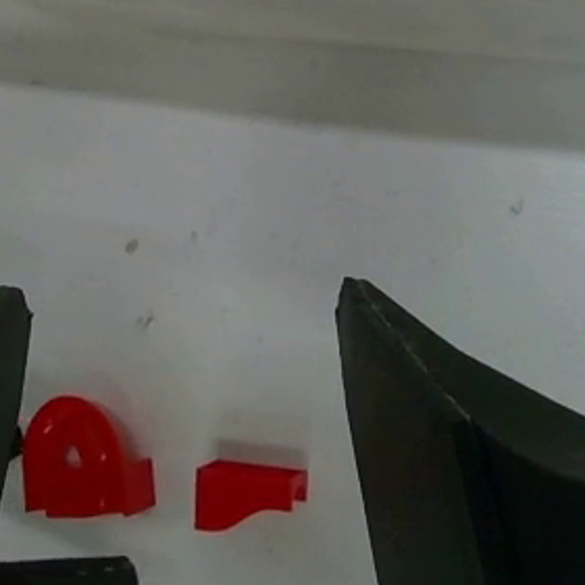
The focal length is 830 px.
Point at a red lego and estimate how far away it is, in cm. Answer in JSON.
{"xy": [84, 471], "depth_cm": 27.4}
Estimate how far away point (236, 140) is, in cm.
28.1
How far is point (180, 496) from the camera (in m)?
0.27
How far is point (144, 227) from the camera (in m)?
0.29
